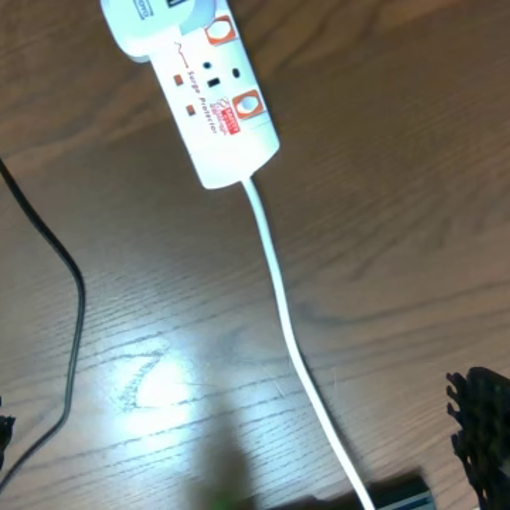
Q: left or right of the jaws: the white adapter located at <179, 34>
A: left
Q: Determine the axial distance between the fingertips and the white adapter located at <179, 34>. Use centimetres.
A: about 25.2 cm
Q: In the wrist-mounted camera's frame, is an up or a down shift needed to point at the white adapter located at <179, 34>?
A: up
